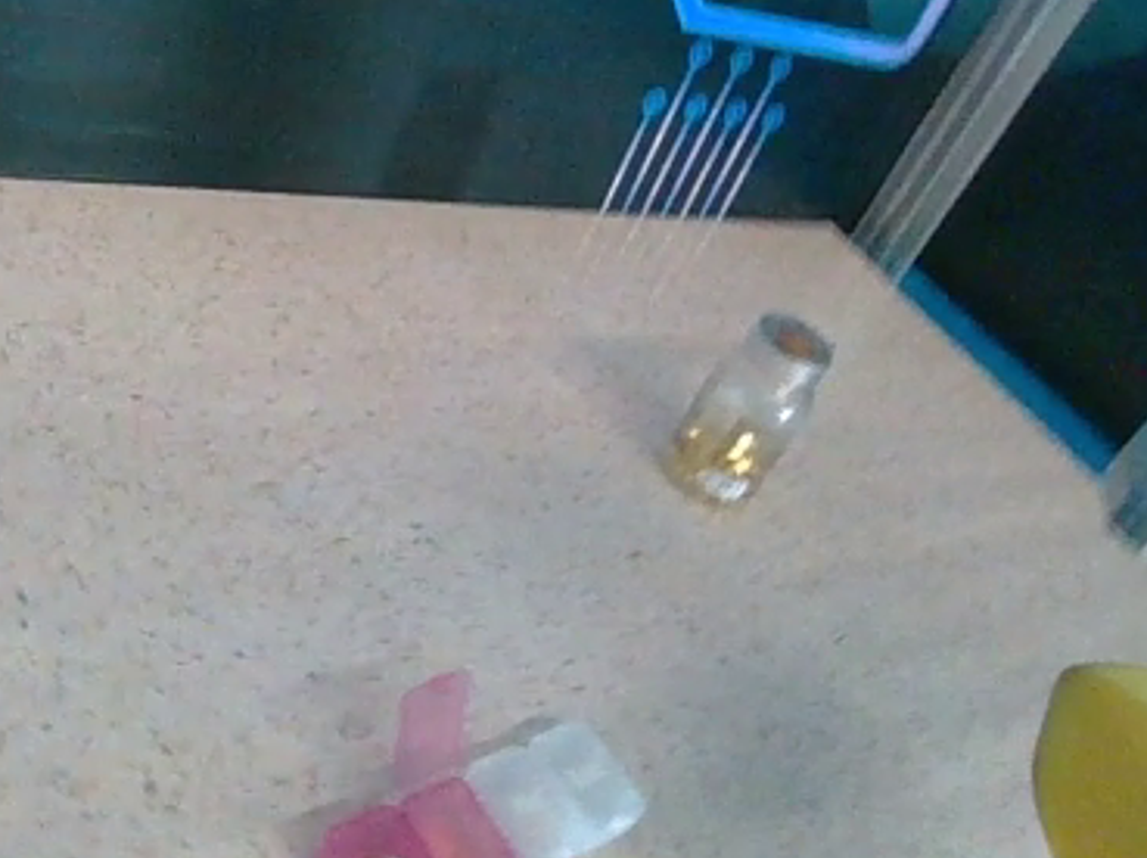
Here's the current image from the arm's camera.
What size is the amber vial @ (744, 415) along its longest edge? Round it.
10 cm
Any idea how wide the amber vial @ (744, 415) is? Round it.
5 cm
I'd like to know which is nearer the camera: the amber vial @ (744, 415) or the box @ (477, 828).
The box
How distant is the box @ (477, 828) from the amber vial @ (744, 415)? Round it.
26 cm
